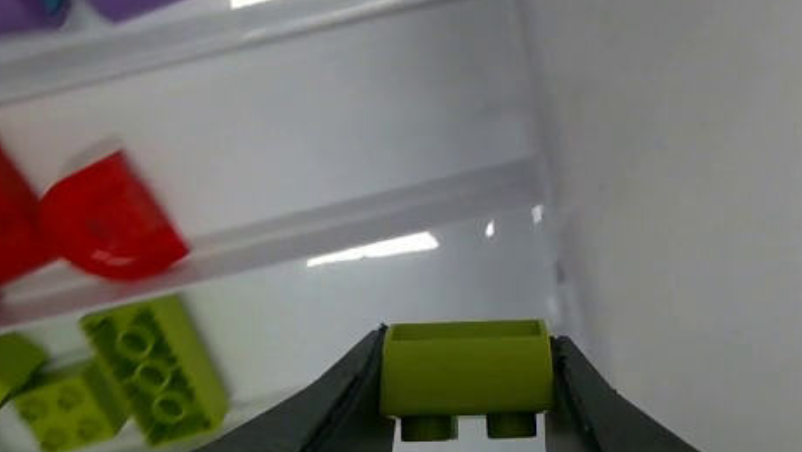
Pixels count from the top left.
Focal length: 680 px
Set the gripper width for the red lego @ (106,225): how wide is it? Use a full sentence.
Side to side, the width of the red lego @ (106,225) is about 0.039 metres.

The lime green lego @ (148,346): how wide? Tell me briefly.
Edge to edge, the lime green lego @ (148,346) spans 0.036 metres.

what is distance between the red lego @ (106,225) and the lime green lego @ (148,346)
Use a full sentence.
The actual distance between the red lego @ (106,225) and the lime green lego @ (148,346) is close to 0.051 metres.

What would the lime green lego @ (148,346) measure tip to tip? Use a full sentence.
A ruler laid along the lime green lego @ (148,346) would read about 0.060 metres.

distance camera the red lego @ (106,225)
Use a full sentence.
The picture puts the red lego @ (106,225) at a depth of 0.261 metres.

